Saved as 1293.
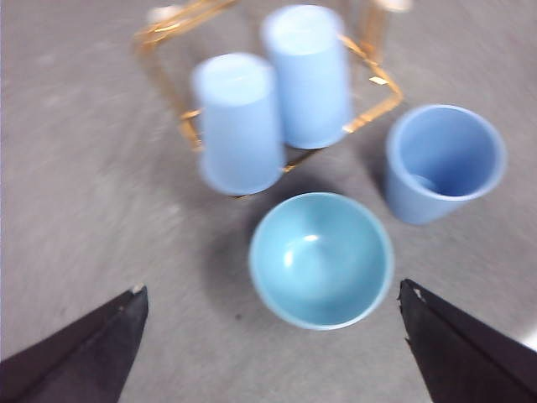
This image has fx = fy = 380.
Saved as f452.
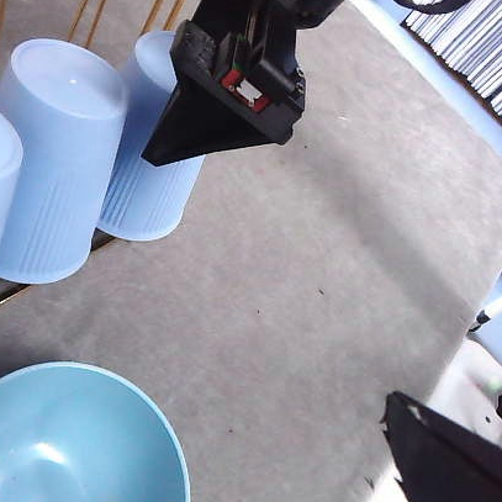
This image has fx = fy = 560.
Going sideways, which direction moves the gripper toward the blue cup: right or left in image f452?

left

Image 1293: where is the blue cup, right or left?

right

